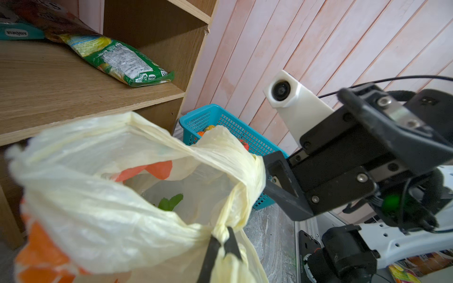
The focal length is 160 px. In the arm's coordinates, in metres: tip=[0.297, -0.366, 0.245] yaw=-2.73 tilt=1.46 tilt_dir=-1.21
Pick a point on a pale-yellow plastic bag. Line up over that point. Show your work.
Pale-yellow plastic bag: at (104, 144)
Spot straight below the gripper: (220, 237)
Gap right in the image ≈ -0.067 m
Gap up in the image ≈ 0.005 m
Image right, in the arm's axes = (cos(yaw), sin(yaw)) = (cos(-2.73), sin(-2.73)) = (-0.916, -0.400)
Image up, in the arm's axes = (-sin(yaw), cos(yaw)) = (0.400, -0.916)
Move = gap right × image right + gap up × image up = -0.067 × (-0.916, -0.400) + 0.005 × (0.400, -0.916) = (0.063, 0.022) m
Target = tip + move = (0.297, -0.366) + (0.063, 0.022) = (0.360, -0.344) m
Length of the move = √(0.063² + 0.022²) = 0.067 m
Lined up before the move (within 0.02 m)? 0.067 ≥ 0.02, so no
